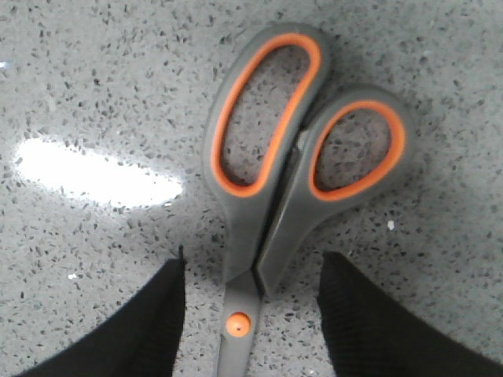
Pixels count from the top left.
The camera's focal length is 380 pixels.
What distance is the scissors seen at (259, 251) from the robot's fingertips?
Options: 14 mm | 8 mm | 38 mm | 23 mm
38 mm
